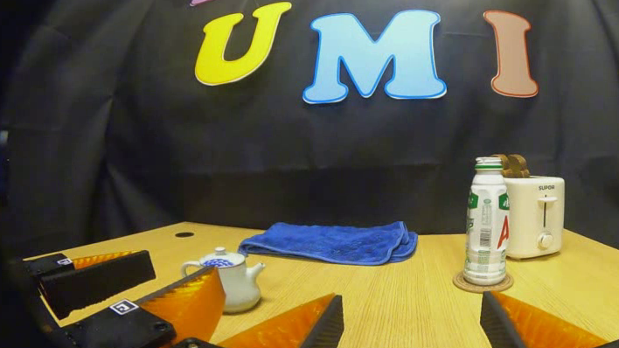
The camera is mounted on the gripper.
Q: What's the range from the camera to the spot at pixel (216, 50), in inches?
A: 30.6 inches
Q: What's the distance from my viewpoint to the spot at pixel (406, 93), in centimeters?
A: 60.0 centimeters
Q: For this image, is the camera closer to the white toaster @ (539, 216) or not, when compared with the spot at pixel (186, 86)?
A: Yep
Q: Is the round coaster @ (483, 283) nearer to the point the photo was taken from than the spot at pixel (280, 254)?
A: Yep
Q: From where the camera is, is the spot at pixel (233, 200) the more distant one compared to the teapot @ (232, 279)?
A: Yep
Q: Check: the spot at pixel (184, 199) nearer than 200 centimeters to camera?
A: Yep
